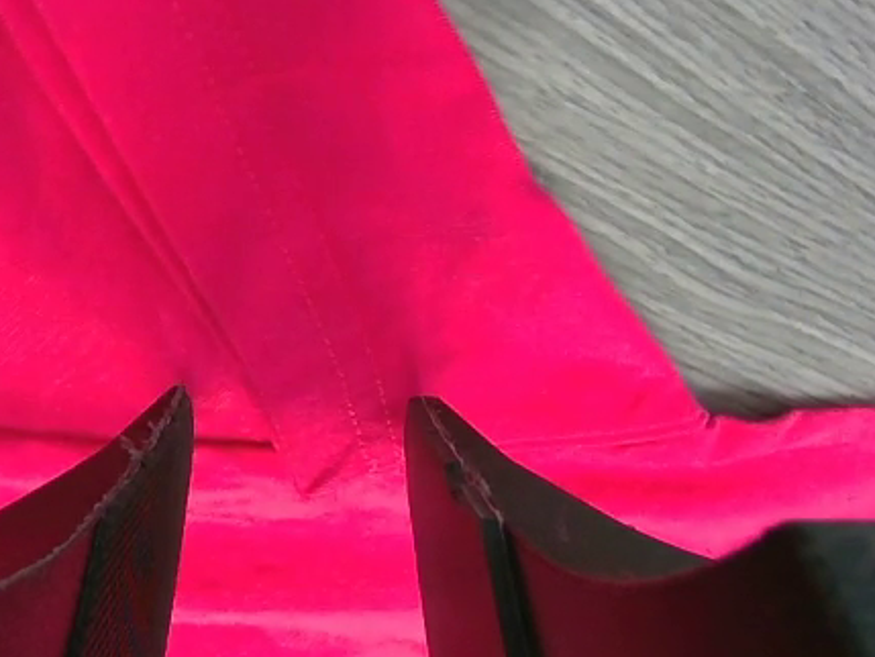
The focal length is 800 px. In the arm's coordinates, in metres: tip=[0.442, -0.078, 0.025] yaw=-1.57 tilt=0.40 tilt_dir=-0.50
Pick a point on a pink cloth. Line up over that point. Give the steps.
Pink cloth: at (72, 113)
Going straight down, the gripper lands at: (299, 394)
Offset right in the image: about -0.034 m
Offset up in the image: about 0.055 m
Image right, in the arm's axes = (cos(yaw), sin(yaw)) = (cos(-1.57), sin(-1.57)) = (0.001, -1.000)
Image up, in the arm's axes = (-sin(yaw), cos(yaw)) = (1.000, 0.001)
Move = offset right * image right + offset up * image up = -0.034 * (0.001, -1.000) + 0.055 * (1.000, 0.001) = (0.055, 0.034) m
Goal = tip + move = (0.442, -0.078) + (0.055, 0.034) = (0.497, -0.044) m
Distance to move = sqrt(0.055^2 + 0.034^2) = 0.065 m
Lined up before the move (within 0.02 m)? 0.065 >= 0.02, so no
